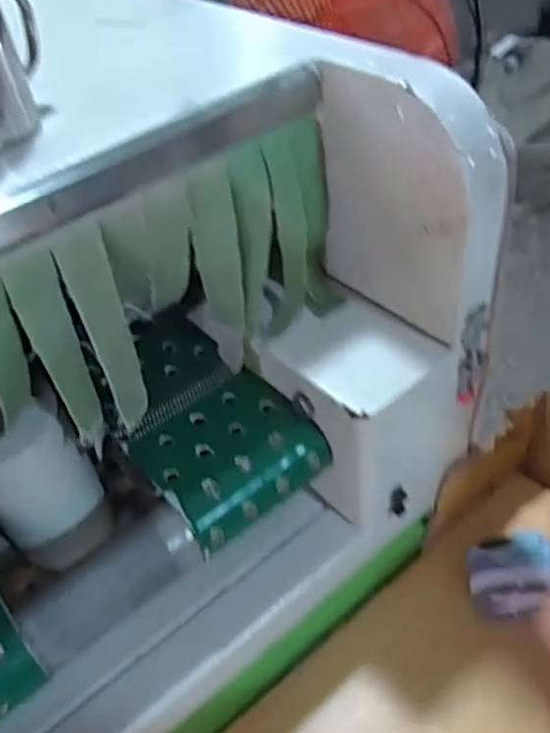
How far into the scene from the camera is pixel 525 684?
2.009ft

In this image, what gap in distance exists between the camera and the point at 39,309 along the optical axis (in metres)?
0.441

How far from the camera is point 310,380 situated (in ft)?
1.727

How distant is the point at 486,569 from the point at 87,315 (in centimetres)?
47.6

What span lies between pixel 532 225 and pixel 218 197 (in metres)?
2.231

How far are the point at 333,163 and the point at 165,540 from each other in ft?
1.096

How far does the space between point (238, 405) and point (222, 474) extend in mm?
71

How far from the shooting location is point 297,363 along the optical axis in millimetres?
542

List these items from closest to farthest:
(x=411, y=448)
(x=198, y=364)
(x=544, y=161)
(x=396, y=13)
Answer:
(x=411, y=448) < (x=198, y=364) < (x=396, y=13) < (x=544, y=161)

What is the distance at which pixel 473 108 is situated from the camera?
0.434 meters

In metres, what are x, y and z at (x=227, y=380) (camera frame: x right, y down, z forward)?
(-0.045, 0.013, 0.604)

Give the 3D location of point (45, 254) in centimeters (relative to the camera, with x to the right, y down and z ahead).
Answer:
(-15.0, -7.3, 42.0)

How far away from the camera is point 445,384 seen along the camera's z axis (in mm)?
550

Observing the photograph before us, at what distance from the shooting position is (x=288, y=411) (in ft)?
1.854

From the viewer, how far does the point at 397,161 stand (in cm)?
47.6

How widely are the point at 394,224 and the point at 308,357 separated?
0.127 meters

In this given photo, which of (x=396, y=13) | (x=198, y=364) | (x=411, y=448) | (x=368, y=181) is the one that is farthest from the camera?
(x=396, y=13)

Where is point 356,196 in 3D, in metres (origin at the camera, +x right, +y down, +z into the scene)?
(0.068, -0.142, 0.546)

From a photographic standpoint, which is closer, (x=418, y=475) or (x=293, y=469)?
(x=293, y=469)

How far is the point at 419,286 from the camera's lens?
53.1 centimetres

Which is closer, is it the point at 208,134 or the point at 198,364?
the point at 208,134

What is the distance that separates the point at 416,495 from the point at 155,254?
0.334m

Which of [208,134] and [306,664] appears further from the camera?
[306,664]
